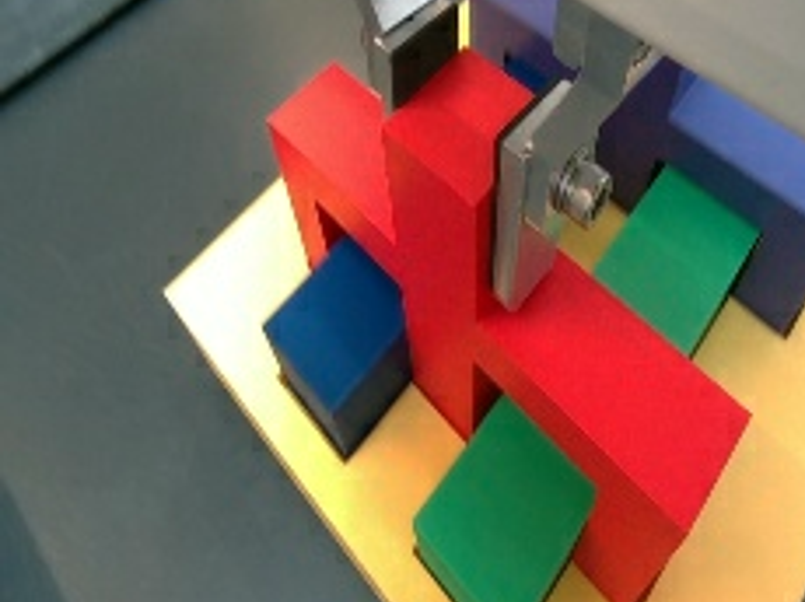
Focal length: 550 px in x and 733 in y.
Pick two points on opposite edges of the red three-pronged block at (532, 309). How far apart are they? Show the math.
Real size ≈ 16.3 cm
Edges: (327, 71), (702, 506)
Size in the image = sqrt((702 - 327)^2 + (506 - 71)^2) = 574 px
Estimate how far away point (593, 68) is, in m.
0.110
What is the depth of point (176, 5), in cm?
38.3
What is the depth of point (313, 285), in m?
0.188
